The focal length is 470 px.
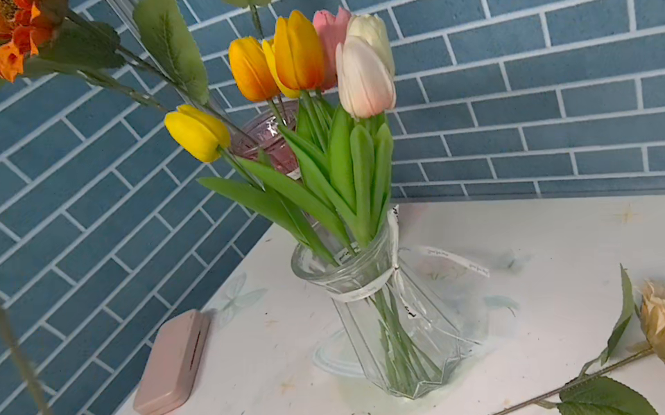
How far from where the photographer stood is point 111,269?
83.5cm

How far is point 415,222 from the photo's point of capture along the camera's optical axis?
0.728 meters

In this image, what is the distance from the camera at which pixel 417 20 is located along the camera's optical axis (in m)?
0.603

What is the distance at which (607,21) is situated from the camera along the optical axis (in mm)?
464

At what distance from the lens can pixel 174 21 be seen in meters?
0.459

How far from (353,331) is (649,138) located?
1.324 ft

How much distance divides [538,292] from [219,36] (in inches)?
23.19

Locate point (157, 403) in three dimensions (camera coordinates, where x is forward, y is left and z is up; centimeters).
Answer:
(68.6, 22.5, -24.9)

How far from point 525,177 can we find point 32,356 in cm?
72.3

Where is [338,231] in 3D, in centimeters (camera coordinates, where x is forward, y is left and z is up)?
(43.6, -0.8, -2.2)

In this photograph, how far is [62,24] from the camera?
42.8cm

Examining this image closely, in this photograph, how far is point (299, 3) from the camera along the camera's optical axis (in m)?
0.698

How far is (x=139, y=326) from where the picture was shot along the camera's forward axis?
85.4 centimetres

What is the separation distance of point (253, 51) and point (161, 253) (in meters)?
0.539

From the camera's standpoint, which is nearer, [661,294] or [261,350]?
[661,294]

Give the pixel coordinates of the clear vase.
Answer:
(398,332)

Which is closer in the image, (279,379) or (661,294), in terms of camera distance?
(661,294)

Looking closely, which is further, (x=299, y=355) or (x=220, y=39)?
(x=220, y=39)
